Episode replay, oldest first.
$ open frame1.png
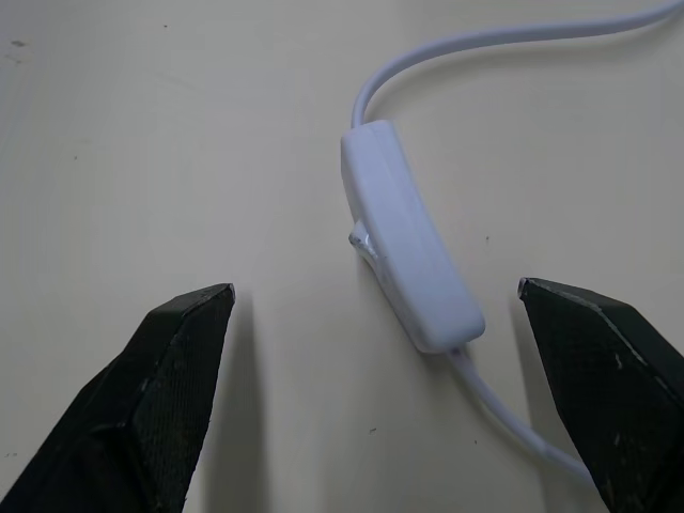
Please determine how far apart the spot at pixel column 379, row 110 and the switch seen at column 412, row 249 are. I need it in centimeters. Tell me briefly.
Estimated: 6 cm.
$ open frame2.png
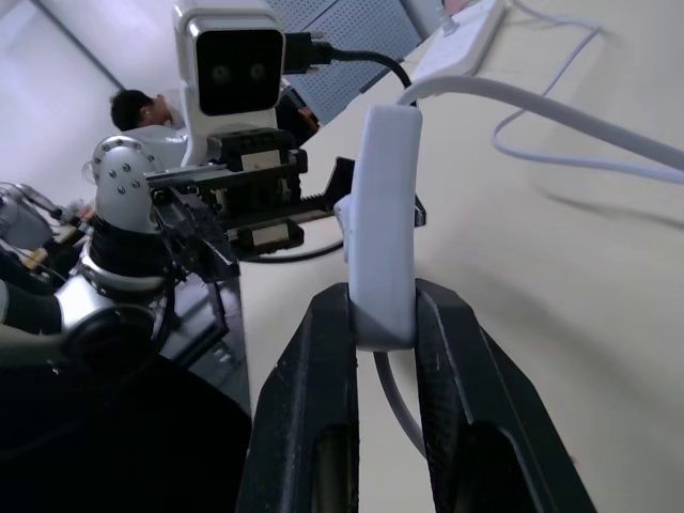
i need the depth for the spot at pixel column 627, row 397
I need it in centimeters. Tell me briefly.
It's about 18 cm away.
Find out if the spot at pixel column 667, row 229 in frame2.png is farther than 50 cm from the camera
no
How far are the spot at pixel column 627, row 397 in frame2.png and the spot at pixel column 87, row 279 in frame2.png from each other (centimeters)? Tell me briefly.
I'd say 35 cm.
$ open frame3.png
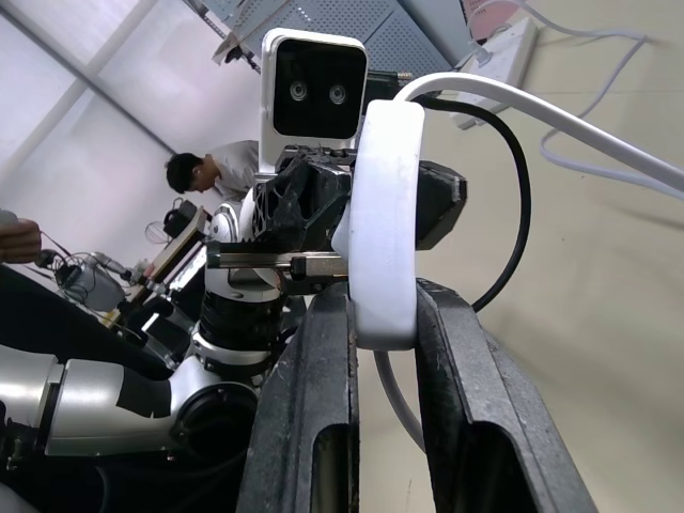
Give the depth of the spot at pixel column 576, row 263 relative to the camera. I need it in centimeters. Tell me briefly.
29 cm from the camera.
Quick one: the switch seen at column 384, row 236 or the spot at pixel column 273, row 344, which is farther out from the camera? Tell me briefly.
The spot at pixel column 273, row 344 is deeper.
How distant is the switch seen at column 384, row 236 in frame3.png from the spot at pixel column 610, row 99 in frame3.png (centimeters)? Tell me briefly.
Estimated: 38 cm.
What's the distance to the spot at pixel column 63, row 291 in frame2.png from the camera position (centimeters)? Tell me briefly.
Looks like 34 cm.
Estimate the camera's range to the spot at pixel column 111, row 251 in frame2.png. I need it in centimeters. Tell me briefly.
Looks like 30 cm.
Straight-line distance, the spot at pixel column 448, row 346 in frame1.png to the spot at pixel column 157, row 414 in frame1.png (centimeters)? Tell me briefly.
It comes to 6 cm.
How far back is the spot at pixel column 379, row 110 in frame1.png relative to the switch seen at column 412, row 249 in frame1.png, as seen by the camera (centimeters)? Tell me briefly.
About 4 cm further away.
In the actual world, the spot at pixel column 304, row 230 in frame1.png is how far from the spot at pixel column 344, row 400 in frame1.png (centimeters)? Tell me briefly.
They're about 5 cm apart.
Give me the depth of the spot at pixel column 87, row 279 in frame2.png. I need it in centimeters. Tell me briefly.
Its depth is about 32 cm.
